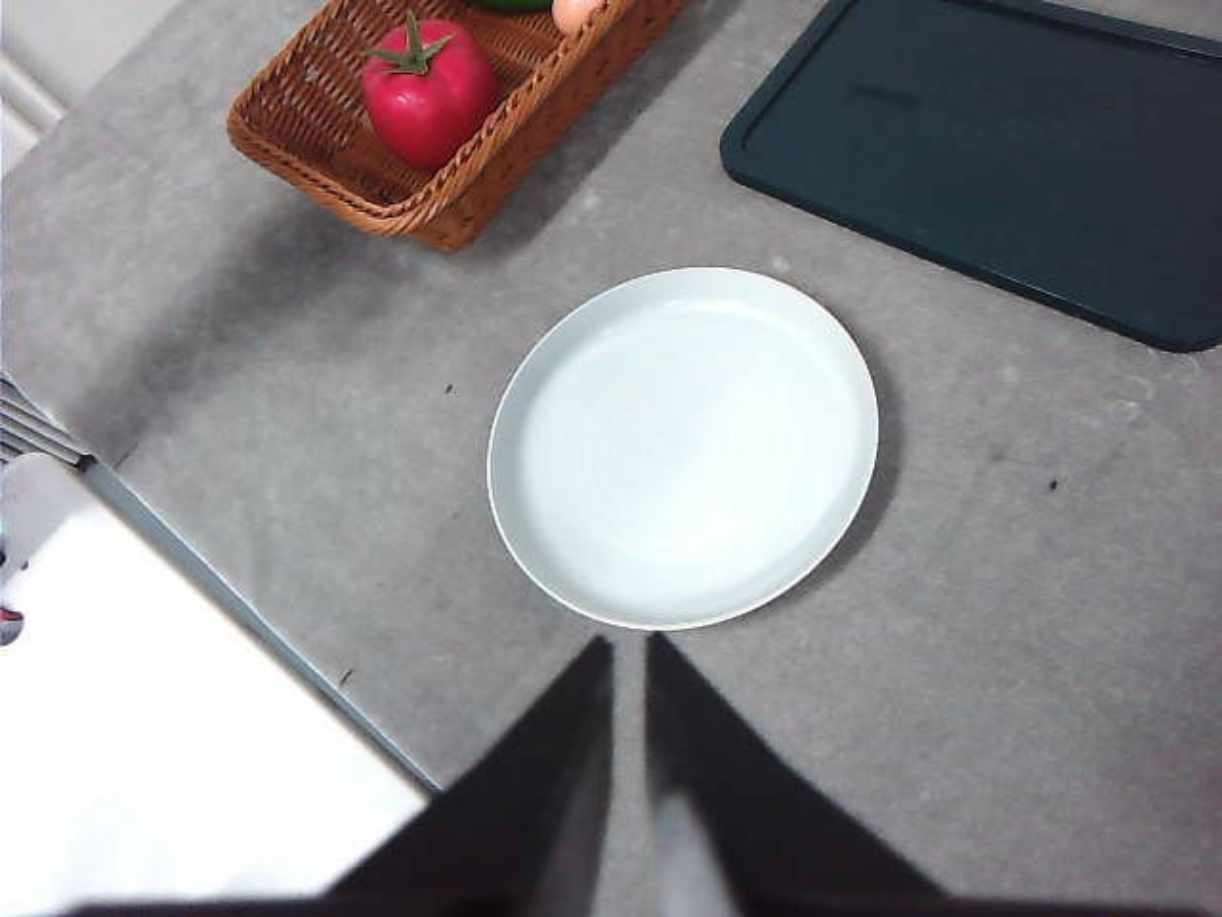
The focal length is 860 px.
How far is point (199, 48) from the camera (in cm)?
68.3
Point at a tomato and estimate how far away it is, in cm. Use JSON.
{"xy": [430, 81], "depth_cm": 47.1}
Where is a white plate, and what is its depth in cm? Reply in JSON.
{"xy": [684, 440], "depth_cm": 41.3}
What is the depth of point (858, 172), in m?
0.45
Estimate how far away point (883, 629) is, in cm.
35.4
